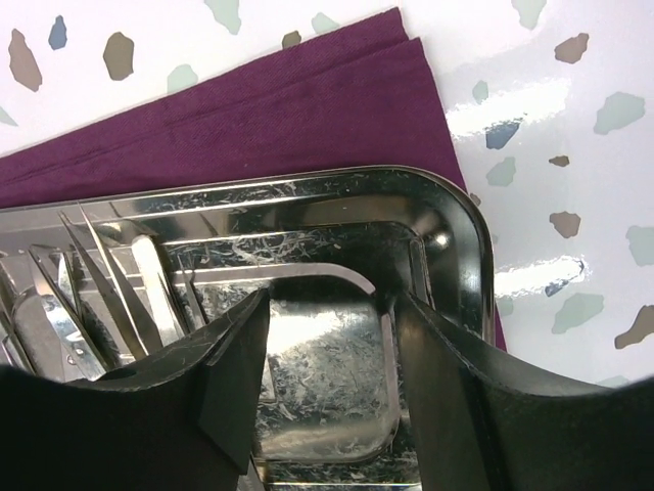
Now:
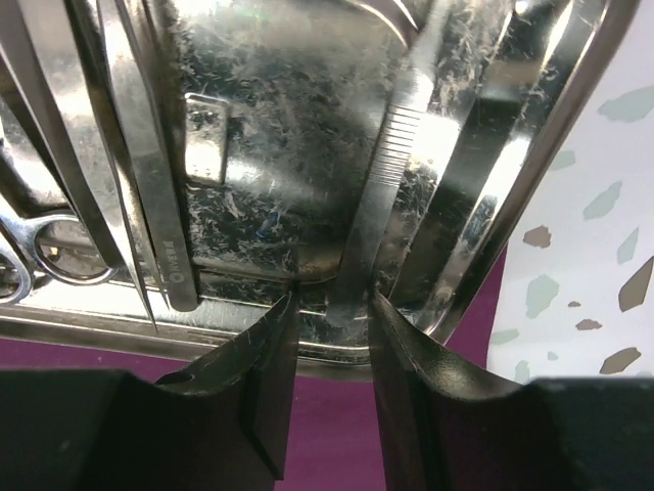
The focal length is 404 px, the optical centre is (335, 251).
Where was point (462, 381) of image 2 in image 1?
on the gripper
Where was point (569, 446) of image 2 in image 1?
on the gripper
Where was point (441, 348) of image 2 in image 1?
on the gripper
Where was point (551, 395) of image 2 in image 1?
on the gripper
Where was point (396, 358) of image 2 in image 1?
on the gripper
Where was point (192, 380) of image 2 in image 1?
on the gripper
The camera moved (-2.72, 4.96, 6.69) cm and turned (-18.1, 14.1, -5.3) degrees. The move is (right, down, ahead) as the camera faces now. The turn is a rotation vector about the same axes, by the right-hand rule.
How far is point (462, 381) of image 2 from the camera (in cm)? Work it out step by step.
Same point in image 1: it moves with the camera, so can't triangulate
Depth ≈ 6.9 cm
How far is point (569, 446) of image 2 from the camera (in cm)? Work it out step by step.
Same point in image 1: it moves with the camera, so can't triangulate
Depth ≈ 3.0 cm
